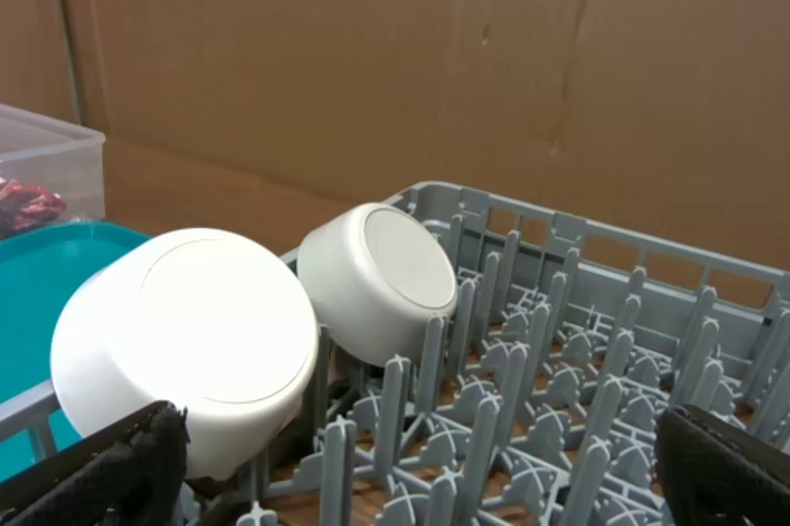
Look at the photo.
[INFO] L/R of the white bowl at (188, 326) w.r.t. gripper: Left
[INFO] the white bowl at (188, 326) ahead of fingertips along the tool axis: 114 millimeters
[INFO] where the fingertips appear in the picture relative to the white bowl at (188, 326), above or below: Below
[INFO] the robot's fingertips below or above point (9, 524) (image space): Above
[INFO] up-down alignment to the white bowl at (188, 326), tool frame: Down by 54 millimeters
